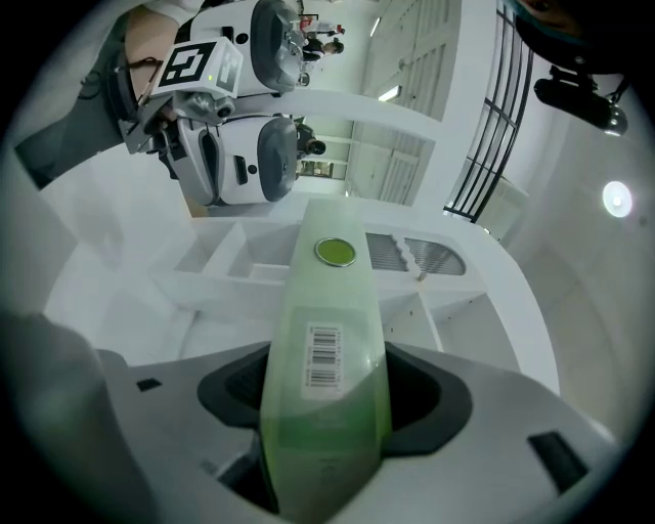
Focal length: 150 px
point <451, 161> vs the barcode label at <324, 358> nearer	The barcode label at <324, 358>.
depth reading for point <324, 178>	17 ft.
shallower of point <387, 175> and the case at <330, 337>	The case at <330, 337>.
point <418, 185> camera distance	5 ft.
